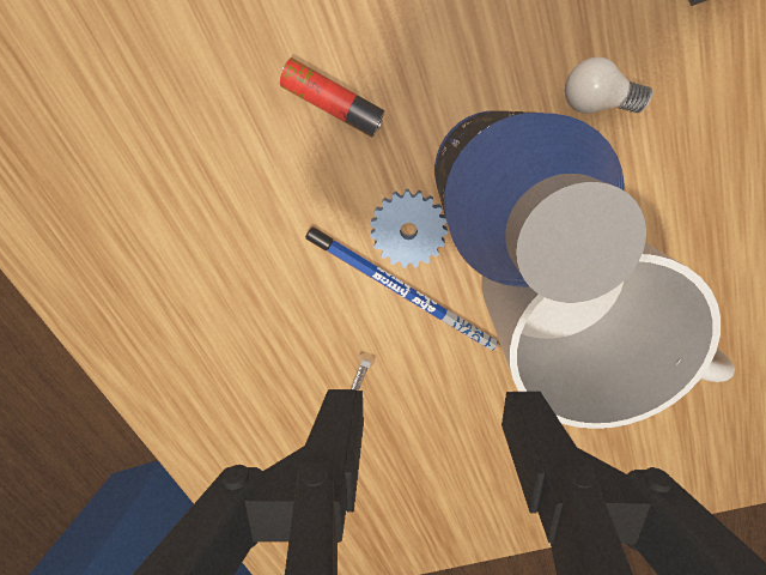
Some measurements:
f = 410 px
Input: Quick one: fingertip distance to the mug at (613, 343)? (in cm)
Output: about 16.1 cm
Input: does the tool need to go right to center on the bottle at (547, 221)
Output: yes
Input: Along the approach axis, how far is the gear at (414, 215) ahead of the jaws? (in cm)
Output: about 13.1 cm
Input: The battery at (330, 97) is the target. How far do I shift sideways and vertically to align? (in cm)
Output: 4.1 cm to the left, 7.8 cm up
